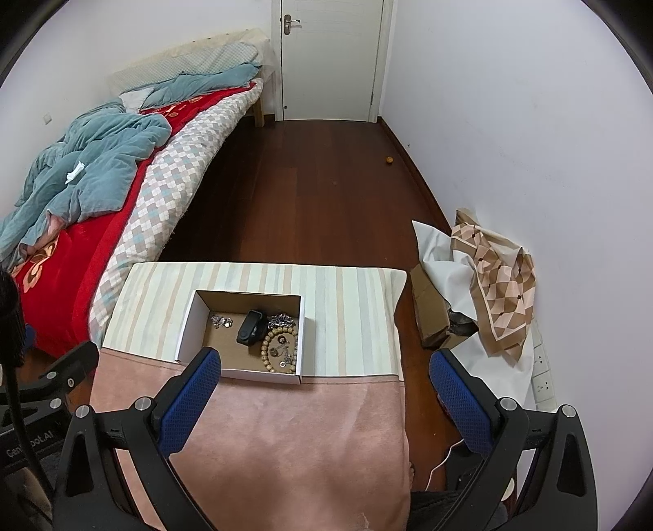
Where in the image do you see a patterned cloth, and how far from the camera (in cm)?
(497, 286), 63.9 cm

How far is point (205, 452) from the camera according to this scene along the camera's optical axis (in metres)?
0.280

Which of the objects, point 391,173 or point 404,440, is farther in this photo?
point 391,173

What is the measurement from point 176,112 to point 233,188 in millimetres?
607

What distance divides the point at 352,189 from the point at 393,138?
79.0 cm

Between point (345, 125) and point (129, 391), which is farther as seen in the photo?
point (345, 125)

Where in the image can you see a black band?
[249,326]

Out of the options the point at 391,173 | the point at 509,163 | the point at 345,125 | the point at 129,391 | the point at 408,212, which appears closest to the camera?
the point at 129,391

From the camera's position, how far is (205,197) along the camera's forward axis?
4.194ft

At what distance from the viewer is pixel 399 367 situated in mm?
395

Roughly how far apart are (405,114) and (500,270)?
1374 millimetres

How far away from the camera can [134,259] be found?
468 millimetres

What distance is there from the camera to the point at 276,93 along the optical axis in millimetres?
1714

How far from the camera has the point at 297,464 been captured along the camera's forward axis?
0.286 metres

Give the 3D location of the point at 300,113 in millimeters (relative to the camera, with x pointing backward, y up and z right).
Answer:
(-1922, 1479, -214)

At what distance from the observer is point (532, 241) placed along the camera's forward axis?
1.892 feet

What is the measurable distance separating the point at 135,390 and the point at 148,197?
524 mm

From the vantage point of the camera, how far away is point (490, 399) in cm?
6.7

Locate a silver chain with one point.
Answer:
(282, 319)

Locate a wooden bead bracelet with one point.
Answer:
(265,351)

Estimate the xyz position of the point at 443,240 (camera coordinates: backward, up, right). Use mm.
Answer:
(-851, 136, 439)
